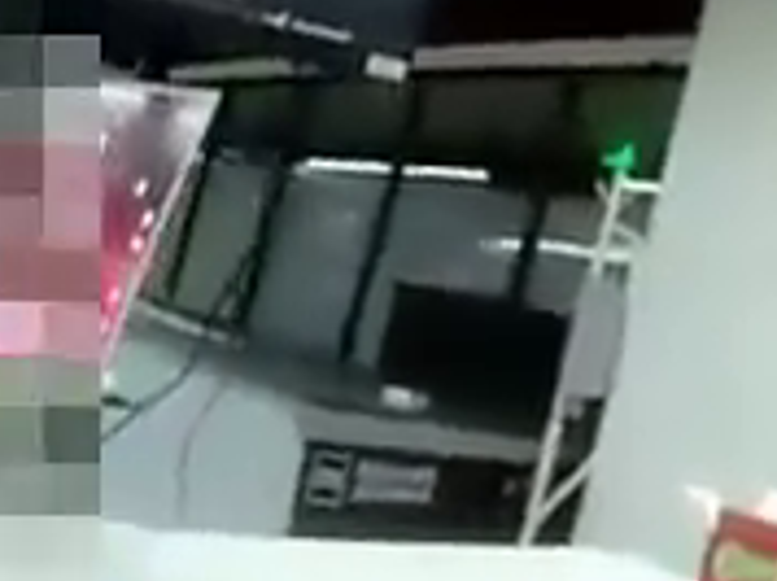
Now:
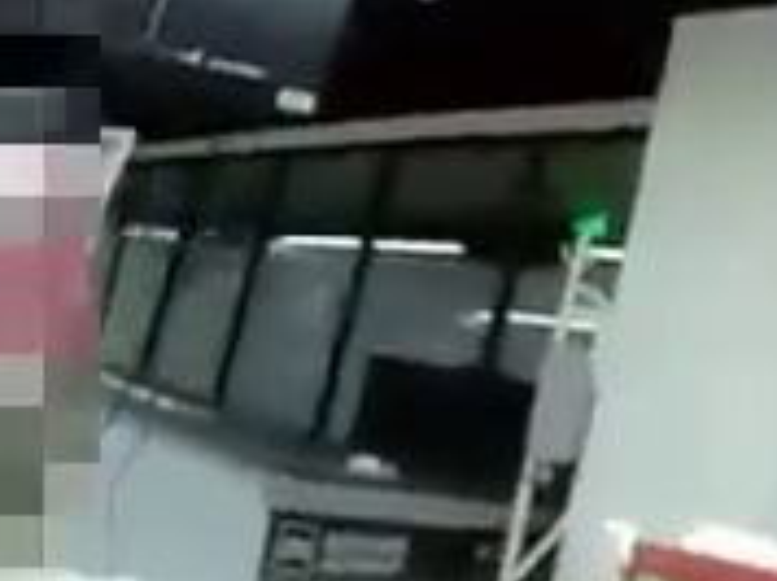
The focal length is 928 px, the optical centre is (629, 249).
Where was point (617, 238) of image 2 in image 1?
[652, 172]
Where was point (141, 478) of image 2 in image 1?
[174, 410]
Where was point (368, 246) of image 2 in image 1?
[398, 172]
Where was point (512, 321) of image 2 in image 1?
[542, 249]
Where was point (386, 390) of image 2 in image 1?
[413, 317]
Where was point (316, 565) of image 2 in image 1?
[348, 495]
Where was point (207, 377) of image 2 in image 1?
[232, 300]
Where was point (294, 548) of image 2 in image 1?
[327, 477]
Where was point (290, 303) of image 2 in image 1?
[316, 226]
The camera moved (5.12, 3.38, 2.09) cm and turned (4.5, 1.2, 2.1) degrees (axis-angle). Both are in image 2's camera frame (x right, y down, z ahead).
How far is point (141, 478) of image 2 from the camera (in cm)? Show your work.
Same point in image 1: (174, 410)
Lens distortion: too large to triangulate
Depth by eye ≈ 240.8 cm
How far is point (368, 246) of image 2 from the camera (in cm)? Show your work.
Same point in image 1: (398, 172)
Lens distortion: small
Corrected for the turn = (398, 172) rotated by (-4.5, -1.2, -2.1) degrees = (377, 254)
Parallax in x = 377 − 368 = 9 px, too small to triangulate
Depth by eye ≈ 460.1 cm
